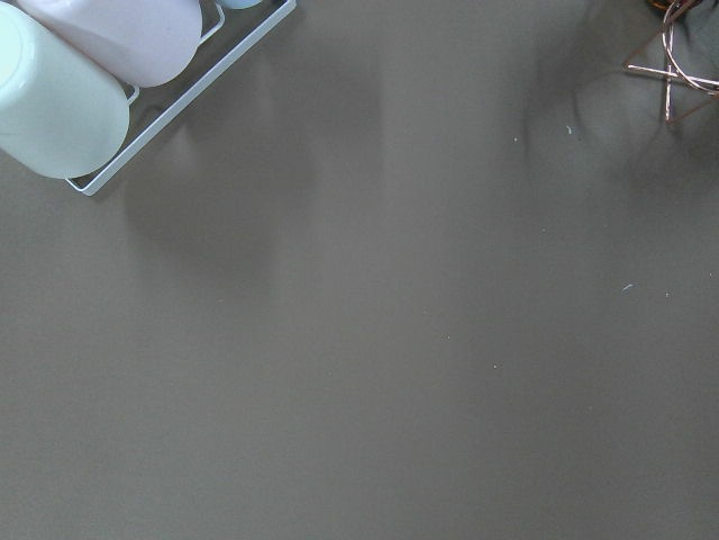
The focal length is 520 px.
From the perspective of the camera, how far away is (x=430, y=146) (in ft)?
1.370

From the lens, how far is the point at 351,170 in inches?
16.19

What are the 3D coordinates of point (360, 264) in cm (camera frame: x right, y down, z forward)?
(0.0, -0.6, 40.4)

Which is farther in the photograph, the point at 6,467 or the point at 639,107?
the point at 639,107

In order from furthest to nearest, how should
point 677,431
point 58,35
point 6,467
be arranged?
point 677,431
point 6,467
point 58,35

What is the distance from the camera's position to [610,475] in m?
0.401

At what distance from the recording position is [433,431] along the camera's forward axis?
39.5 cm

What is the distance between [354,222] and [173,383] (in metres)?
0.181

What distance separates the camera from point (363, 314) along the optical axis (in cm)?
40.0

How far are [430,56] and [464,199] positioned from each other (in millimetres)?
121

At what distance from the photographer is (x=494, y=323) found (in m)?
0.407

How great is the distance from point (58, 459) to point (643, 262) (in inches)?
18.46

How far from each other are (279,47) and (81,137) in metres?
0.188

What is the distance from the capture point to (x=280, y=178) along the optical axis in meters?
0.407

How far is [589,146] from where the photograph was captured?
16.83 inches

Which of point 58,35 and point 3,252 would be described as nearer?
point 58,35

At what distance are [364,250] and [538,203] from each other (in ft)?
0.478

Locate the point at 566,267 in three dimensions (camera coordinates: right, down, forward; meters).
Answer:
(0.164, -0.005, 0.416)

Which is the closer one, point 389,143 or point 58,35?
point 58,35

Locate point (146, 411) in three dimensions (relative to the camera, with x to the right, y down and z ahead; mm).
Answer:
(-156, 101, 382)

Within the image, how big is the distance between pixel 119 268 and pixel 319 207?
6.16 inches

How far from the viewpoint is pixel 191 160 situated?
403 millimetres

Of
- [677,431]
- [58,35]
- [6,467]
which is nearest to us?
[58,35]
